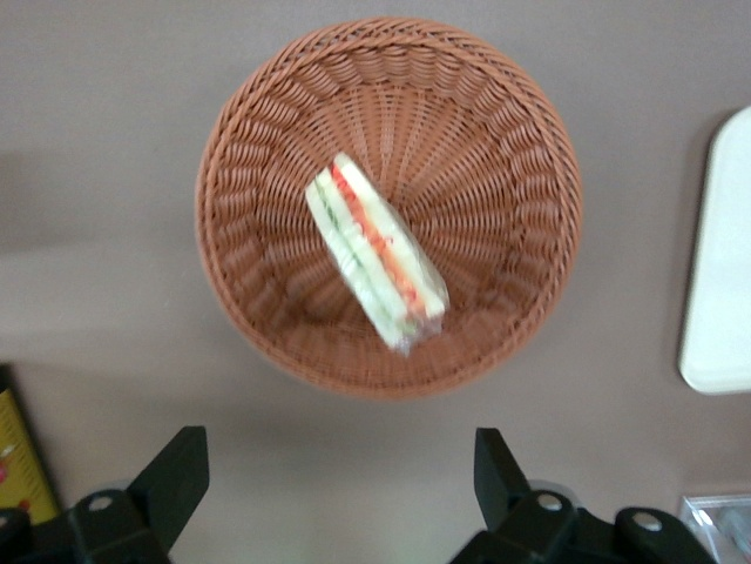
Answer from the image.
Q1. If the centre marker had to be moved to sit on the tray at x=722, y=270, should the marker go right or left?
A1. Right.

Q2. Moving the tray at x=722, y=270 the least distance sideways to touch a side border, which border, left or right, would it touch?
A2. Right.

